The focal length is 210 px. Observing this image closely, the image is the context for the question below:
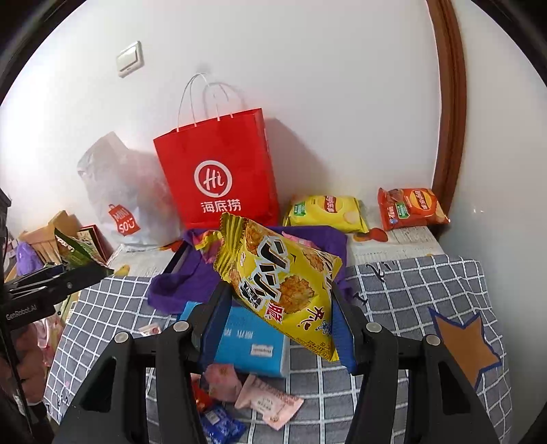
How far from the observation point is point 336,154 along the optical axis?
1.528 feet

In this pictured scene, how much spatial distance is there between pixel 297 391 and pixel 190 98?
0.590 m

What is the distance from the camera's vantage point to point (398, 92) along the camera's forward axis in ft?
1.143

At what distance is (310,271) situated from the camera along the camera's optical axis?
0.106 m

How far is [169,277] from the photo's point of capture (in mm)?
370

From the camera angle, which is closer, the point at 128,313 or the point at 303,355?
the point at 303,355

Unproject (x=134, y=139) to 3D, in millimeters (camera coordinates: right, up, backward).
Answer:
(-397, 257, -442)

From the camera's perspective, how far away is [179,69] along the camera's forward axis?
335mm

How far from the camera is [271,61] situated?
0.337 meters

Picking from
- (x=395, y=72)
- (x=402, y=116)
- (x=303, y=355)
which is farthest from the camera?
(x=402, y=116)

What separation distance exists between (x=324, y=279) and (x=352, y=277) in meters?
0.266

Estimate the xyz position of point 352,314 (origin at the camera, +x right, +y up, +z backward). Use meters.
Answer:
(0.033, -0.036, -0.084)

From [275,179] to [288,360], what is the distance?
16.04 inches

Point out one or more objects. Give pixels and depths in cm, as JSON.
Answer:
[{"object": "blue box", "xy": [253, 341], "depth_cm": 22.5}, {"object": "purple bag", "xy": [191, 283], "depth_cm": 38.2}, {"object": "yellow snack packet", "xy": [283, 283], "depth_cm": 10.0}, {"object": "orange chip bag", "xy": [410, 208], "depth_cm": 43.8}, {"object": "yellow chip bag", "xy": [325, 212], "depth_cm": 46.1}]

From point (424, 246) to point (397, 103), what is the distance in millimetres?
337

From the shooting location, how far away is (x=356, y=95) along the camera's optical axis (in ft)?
1.223

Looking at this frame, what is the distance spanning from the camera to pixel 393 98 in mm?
361

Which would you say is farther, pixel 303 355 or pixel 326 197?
pixel 326 197
